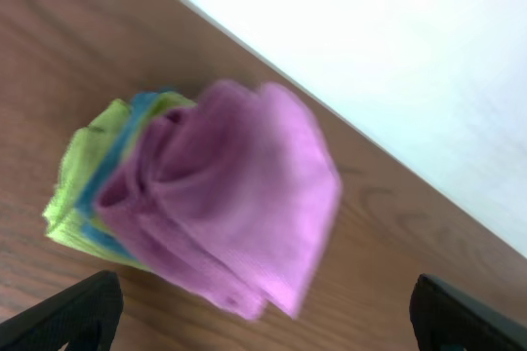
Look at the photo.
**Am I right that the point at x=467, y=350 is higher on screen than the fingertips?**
no

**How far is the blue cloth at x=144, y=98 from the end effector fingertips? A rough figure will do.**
211 millimeters

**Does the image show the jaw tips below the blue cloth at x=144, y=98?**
yes

